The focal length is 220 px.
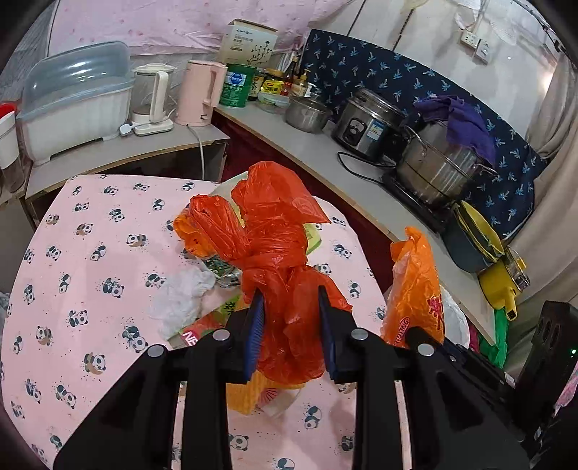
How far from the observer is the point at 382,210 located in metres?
0.574

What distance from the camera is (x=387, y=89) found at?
2.676 ft

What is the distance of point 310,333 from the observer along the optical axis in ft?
0.335

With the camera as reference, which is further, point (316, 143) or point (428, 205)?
point (316, 143)

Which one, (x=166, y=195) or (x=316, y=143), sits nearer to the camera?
(x=166, y=195)

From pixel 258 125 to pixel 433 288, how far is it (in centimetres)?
73.0

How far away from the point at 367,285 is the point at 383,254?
0.741 feet

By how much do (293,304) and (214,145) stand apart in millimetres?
733

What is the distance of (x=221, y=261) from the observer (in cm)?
31.3

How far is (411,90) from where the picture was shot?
2.429ft

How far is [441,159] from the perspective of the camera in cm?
53.0

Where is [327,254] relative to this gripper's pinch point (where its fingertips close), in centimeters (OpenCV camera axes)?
(7.2, 0.3, 28.7)

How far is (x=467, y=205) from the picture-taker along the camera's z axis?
586mm

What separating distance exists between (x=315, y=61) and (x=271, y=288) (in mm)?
1332

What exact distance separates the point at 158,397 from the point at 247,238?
102mm

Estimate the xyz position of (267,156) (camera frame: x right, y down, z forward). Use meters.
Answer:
(-0.074, -0.264, 0.713)

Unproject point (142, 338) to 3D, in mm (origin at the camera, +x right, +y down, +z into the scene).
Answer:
(-182, 128, 207)

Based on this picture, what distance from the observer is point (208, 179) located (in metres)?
0.817

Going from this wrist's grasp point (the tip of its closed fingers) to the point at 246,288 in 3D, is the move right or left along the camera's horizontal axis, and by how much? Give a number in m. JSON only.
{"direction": "left", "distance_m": 0.023}

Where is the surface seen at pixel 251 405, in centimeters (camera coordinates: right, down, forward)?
(-3.5, 15.8, 15.9)

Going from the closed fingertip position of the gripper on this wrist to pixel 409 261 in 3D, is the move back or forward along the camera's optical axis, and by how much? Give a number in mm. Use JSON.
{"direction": "forward", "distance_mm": 39}

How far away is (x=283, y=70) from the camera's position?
3.189 feet

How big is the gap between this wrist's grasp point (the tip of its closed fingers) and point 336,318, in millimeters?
45

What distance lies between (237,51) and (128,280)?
32.60 inches

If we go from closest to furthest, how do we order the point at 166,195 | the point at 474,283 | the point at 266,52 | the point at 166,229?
the point at 166,229 < the point at 166,195 < the point at 474,283 < the point at 266,52

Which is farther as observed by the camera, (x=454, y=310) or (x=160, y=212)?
(x=454, y=310)

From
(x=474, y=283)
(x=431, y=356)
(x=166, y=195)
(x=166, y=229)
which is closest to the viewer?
(x=431, y=356)
